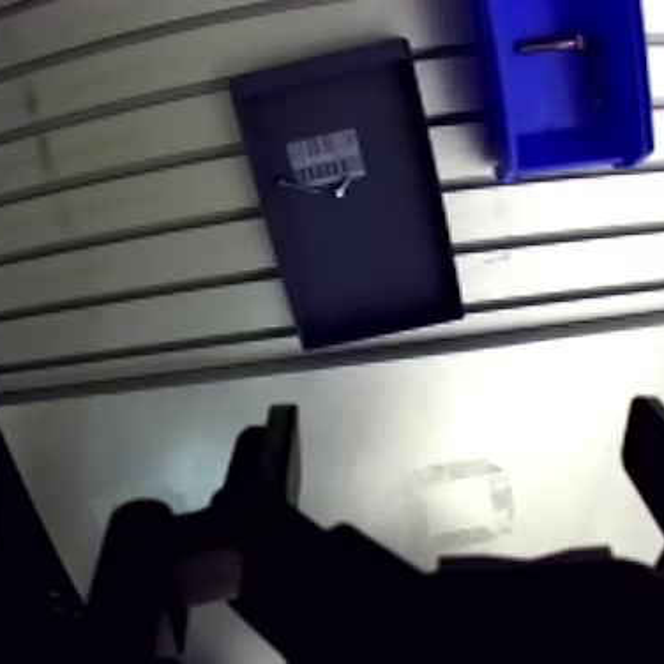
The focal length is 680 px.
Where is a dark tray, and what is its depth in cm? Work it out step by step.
Position in the image: (369, 265)
Edges: (263, 217), (437, 175)
Apparent size = √((437 − 263)² + (217 − 175)²) = 179 px
True size ≈ 12.9 cm
Distance from the camera = focal length × true size ÷ apparent size = 680 × 12.9 ÷ 179 = 49.0 cm
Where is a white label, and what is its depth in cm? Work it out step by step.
Position in the image: (322, 149)
Edges: (291, 168), (359, 151)
Apparent size = √((359 − 291)² + (168 − 151)²) = 70 px
True size ≈ 5.1 cm
Distance from the camera = focal length × true size ÷ apparent size = 680 × 5.1 ÷ 70 = 49.5 cm
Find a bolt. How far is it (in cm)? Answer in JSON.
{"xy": [550, 43], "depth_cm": 43.3}
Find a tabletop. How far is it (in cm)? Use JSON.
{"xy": [574, 389], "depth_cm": 54.8}
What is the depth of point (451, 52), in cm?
45.7
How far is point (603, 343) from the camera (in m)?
0.530
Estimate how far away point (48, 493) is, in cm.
60.7
